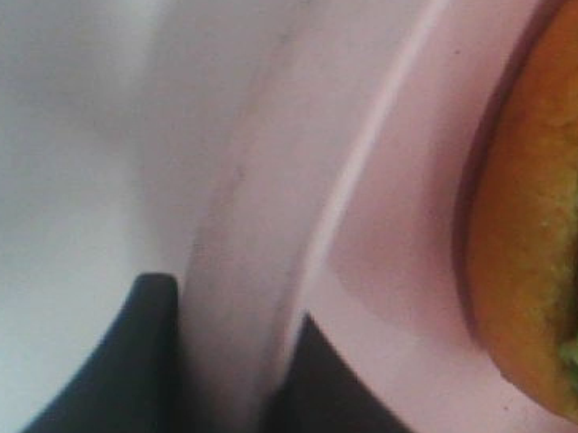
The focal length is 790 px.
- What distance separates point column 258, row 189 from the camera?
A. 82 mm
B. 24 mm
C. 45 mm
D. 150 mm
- A
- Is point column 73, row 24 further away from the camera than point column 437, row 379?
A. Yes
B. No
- B
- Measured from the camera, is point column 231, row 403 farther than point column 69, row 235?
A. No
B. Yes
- A
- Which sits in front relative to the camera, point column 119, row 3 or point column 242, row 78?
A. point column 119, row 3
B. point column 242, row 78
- A
